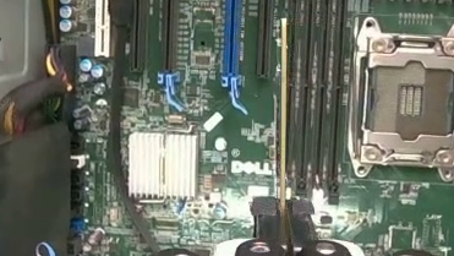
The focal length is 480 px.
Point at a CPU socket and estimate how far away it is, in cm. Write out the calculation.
Location: (409, 85)
Opposite edges: (406, 165), (413, 35)
Apparent span = √((413 - 406)² + (165 - 35)²) = 130 px
Actual span ≈ 8.4 cm
Depth = focal length × actual span / apparent span = 480 × 8.4 / 130 = 31.0 cm
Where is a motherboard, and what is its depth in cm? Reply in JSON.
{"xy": [417, 121], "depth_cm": 30.8}
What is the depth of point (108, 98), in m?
0.321
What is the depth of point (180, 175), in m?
0.316
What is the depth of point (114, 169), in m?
0.318
